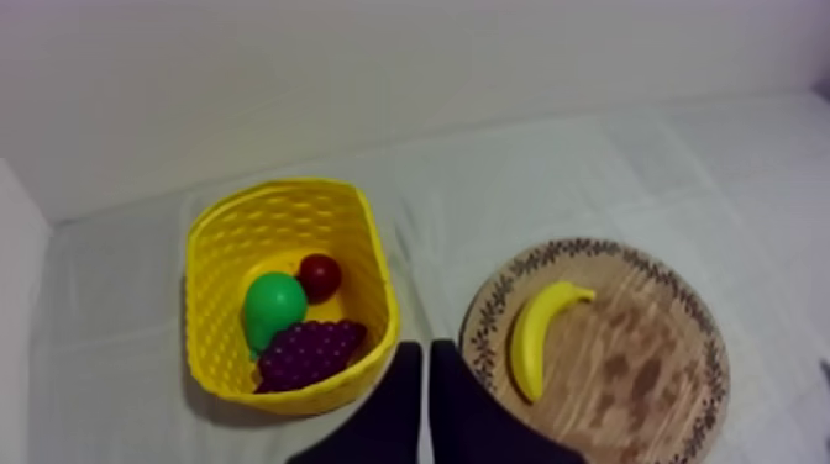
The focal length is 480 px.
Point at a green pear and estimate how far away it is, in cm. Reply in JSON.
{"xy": [273, 309], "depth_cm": 47.6}
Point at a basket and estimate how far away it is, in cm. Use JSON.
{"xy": [222, 265], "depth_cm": 49.6}
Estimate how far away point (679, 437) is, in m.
0.407
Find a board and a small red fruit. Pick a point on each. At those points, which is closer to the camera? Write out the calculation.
Board: at (618, 370), depth ≈ 47.0 cm
Small red fruit: at (320, 275), depth ≈ 52.9 cm
Comparison: 47.0 < 52.9
Closer to the camera: board
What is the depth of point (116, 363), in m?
0.499
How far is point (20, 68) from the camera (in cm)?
44.4
